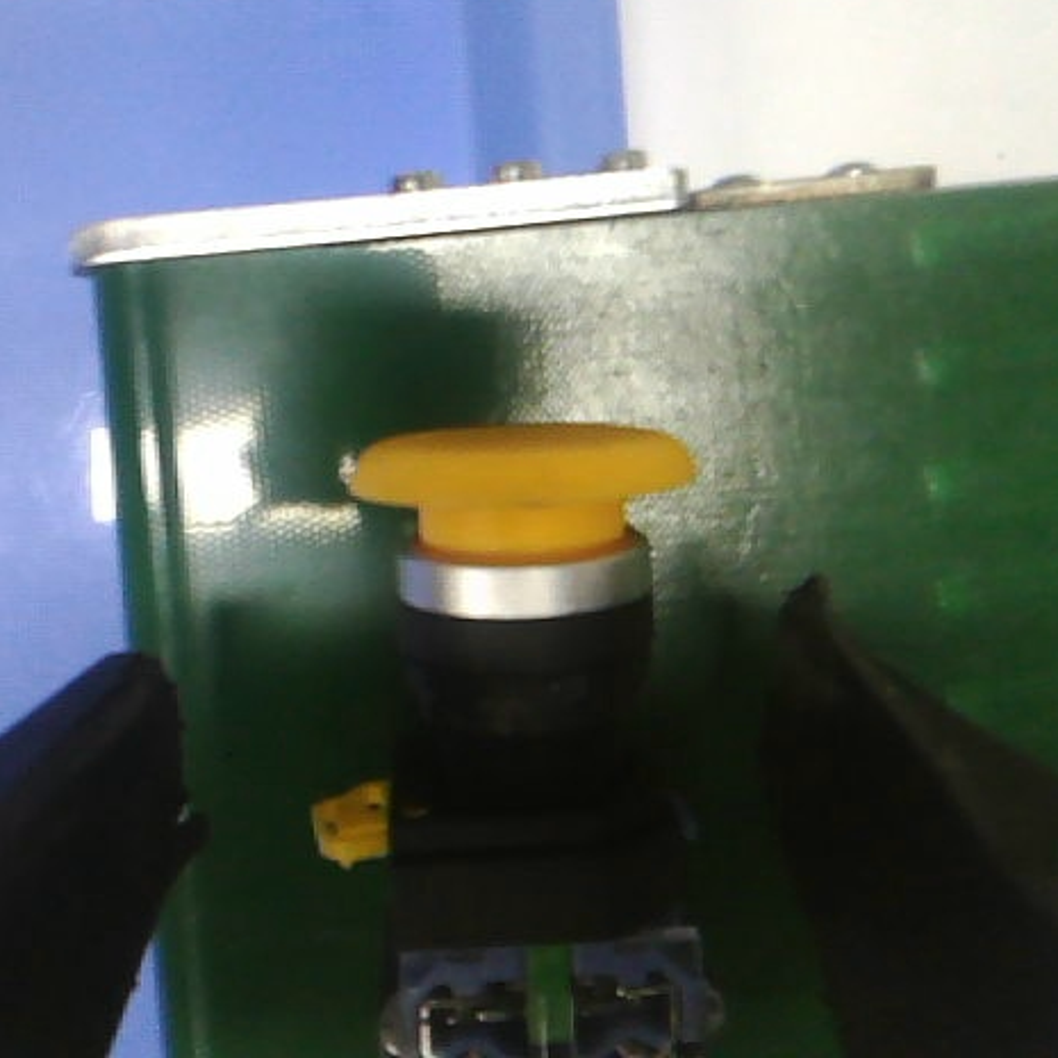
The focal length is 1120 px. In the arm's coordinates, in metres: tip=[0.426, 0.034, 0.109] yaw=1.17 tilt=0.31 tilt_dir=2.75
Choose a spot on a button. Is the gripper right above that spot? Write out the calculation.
Button: at (526, 651)
Spot straight below the gripper: (466, 785)
Gap right in the image ≈ 0.005 m
Gap up in the image ≈ 0.015 m
Image right, in the arm's axes = (cos(yaw), sin(yaw)) = (cos(1.17), sin(1.17)) = (0.390, 0.921)
Image up, in the arm's axes = (-sin(yaw), cos(yaw)) = (-0.921, 0.390)
Move = gap right × image right + gap up × image up = 0.005 × (0.390, 0.921) + 0.015 × (-0.921, 0.390) = (-0.012, 0.010) m
New position = tip + move = (0.426, 0.034) + (-0.012, 0.010) = (0.414, 0.044) m
Distance to move = √((-0.012)² + 0.010²) = 0.016 m
Lined up (within 0.02 m)? 0.016 < 0.02, so yes
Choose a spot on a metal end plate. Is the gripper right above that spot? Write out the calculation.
Metal end plate: at (381, 215)
Spot straight below the gripper: (466, 785)
Gap right in the image ≈ -0.012 m
Gap up in the image ≈ 0.061 m
Image right, in the arm's axes = (cos(yaw), sin(yaw)) = (cos(1.17), sin(1.17)) = (0.390, 0.921)
Image up, in the arm's axes = (-sin(yaw), cos(yaw)) = (-0.921, 0.390)
Move = gap right × image right + gap up × image up = -0.012 × (0.390, 0.921) + 0.061 × (-0.921, 0.390) = (-0.061, 0.013) m
New position = tip + move = (0.426, 0.034) + (-0.061, 0.013) = (0.365, 0.047) m
Distance to move = √((-0.061)² + 0.013²) = 0.062 m
Lined up (within 0.02 m)? 0.062 ≥ 0.02, so no
